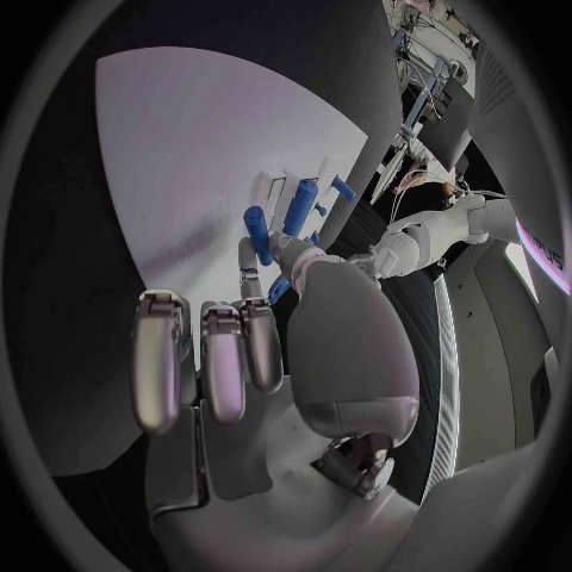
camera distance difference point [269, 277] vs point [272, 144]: 0.215m
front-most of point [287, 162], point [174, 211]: point [174, 211]
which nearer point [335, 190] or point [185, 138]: point [185, 138]
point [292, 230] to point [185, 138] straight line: 0.141m
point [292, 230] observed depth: 0.187m
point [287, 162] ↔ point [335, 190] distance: 0.189m
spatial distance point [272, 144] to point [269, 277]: 0.230m
